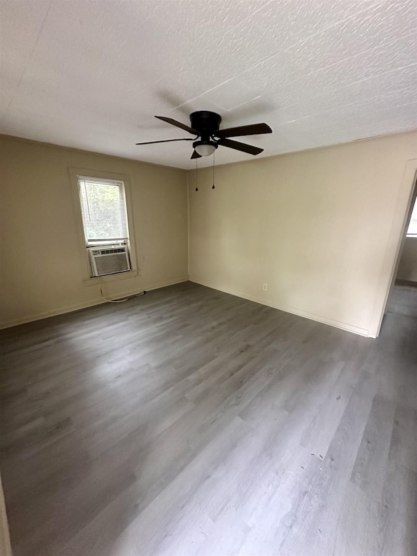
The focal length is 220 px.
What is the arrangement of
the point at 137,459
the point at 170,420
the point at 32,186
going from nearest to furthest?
the point at 137,459 → the point at 170,420 → the point at 32,186

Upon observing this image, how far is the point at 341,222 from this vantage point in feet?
9.43

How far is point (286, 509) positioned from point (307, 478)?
0.78ft

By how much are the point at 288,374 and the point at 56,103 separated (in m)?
3.21

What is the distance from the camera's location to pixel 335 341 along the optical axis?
2.78 metres

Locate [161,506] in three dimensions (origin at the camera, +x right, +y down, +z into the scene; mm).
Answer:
(-257, 1243, 1198)

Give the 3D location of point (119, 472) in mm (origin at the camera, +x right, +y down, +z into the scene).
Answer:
(-547, 1195, 1357)

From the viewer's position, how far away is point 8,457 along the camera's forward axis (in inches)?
56.4

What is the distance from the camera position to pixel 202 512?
1.17 meters

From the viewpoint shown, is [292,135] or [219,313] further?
[219,313]

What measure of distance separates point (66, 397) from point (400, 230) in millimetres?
3758

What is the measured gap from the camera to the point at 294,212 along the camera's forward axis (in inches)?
129

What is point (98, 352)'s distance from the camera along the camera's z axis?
2.52 meters

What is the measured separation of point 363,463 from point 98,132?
3.79 meters

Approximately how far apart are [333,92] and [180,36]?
116cm

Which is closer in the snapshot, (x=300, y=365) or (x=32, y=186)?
(x=300, y=365)

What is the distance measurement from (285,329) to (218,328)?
3.04 ft

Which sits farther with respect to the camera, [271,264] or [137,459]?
[271,264]

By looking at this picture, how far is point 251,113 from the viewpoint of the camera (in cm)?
194

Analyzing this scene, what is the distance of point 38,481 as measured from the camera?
130 cm

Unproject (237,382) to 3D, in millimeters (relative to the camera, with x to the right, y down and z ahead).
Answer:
(275, 988, 2090)

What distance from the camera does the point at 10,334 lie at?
2.81 meters

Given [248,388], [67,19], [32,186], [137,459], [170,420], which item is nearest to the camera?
[67,19]
